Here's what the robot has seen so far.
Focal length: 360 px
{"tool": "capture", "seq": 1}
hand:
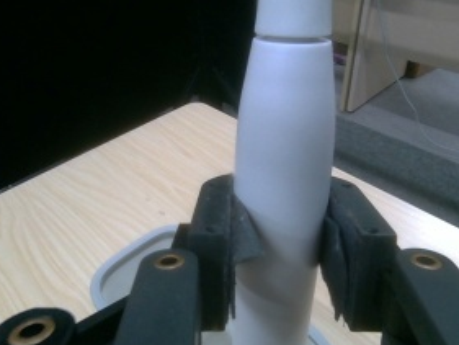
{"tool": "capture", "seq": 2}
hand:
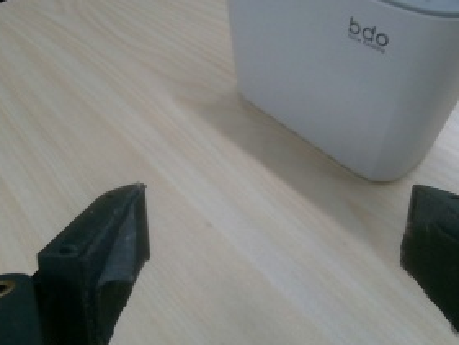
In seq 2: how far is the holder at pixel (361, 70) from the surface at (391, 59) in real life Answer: approximately 1.7 cm
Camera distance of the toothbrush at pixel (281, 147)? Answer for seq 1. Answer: approximately 8.1 cm
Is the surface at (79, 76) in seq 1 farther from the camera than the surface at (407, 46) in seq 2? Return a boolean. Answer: true
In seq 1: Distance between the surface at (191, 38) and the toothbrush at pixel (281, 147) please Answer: approximately 131.4 cm
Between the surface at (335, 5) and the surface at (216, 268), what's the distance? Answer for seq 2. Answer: approximately 14.5 cm
